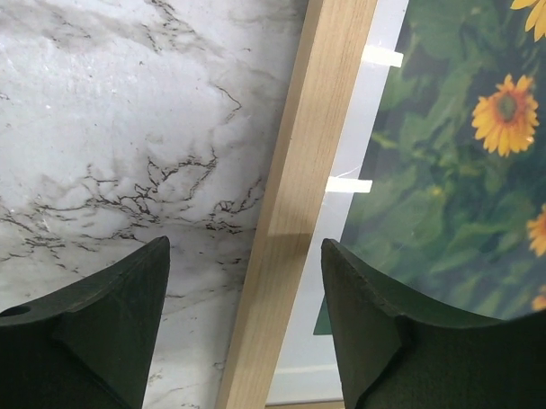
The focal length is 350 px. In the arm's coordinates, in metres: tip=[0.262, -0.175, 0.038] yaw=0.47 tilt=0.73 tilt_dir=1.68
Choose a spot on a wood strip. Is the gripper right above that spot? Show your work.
Wood strip: pixel (341, 6)
Where the gripper would land: (231, 230)
Offset right in the picture ~ 0.035 m
Offset up in the picture ~ 0.092 m
Picture right, in the arm's axes = (cos(yaw), sin(yaw)) = (cos(0.47), sin(0.47)) = (0.892, 0.453)
Picture up, in the arm's axes = (-sin(yaw), cos(yaw)) = (-0.453, 0.892)
Move = offset right * picture right + offset up * picture up = 0.035 * (0.892, 0.453) + 0.092 * (-0.453, 0.892) = (-0.010, 0.098) m
Target = tip + move = (0.262, -0.175) + (-0.010, 0.098) = (0.252, -0.077) m
Length of the move = sqrt((-0.010)**2 + 0.098**2) = 0.099 m
Lined up (within 0.02 m)? 0.099 >= 0.02, so no
